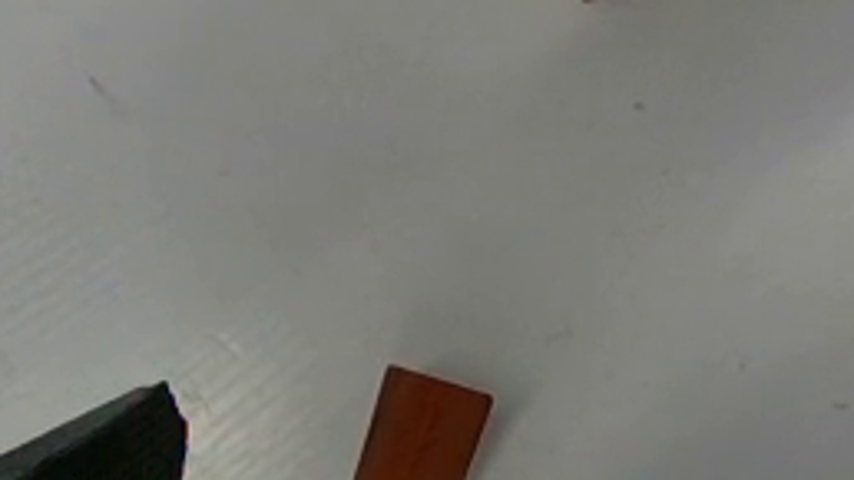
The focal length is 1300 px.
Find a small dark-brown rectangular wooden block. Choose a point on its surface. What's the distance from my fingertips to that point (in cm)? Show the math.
Where the fingertips would meet: pixel (546, 417), depth ≈ 14.9 cm
Small dark-brown rectangular wooden block: pixel (428, 422), depth ≈ 35.2 cm
Ahead = object depth − fingertip depth = 35.2 − 14.9 = 20.3 cm
Right of the fingertips ≈ -4.0 cm
Down from the fingertips ≈ 2.5 cm
Straight-line distance = √(ahead² + right² + down²) = √(20.3² + (-4.0)² + 2.5²) = 20.8 cm
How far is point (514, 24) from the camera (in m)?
0.408
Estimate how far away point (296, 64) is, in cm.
39.4
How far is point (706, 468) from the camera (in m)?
0.393
